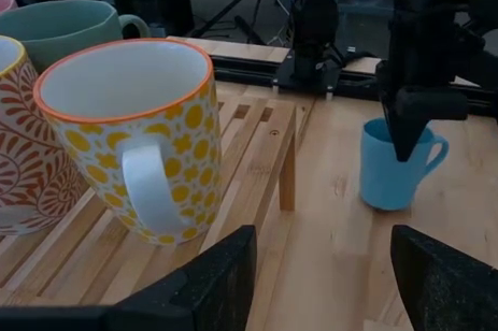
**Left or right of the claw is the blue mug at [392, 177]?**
right

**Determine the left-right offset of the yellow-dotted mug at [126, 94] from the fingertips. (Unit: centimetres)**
left by 11.1 centimetres

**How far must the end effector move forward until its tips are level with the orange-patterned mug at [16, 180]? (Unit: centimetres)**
9.1 centimetres

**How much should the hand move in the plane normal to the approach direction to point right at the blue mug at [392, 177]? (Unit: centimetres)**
right by 10.3 centimetres, down by 8.3 centimetres

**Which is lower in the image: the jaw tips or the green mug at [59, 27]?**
the jaw tips

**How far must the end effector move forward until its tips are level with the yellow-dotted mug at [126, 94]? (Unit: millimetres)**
111 millimetres

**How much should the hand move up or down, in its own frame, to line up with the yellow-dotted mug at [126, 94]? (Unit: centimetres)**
up by 3.5 centimetres

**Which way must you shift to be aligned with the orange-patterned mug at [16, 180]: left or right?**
left

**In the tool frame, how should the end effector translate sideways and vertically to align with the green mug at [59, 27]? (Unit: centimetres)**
left by 20.5 centimetres, up by 7.8 centimetres

